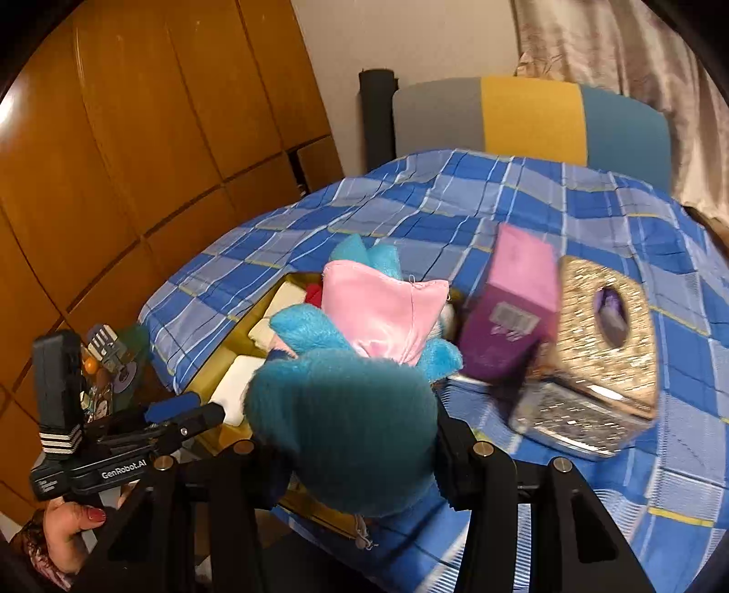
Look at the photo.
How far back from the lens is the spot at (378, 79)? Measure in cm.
Its depth is about 90.8 cm.

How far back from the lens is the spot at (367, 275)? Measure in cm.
Its depth is about 13.3 cm.

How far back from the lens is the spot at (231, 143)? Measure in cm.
Its depth is about 89.2 cm.

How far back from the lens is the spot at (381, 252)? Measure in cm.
Its depth is about 15.5 cm.

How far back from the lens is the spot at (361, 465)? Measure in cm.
Its depth is about 8.3 cm.

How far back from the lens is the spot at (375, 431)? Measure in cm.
Its depth is about 8.3 cm.

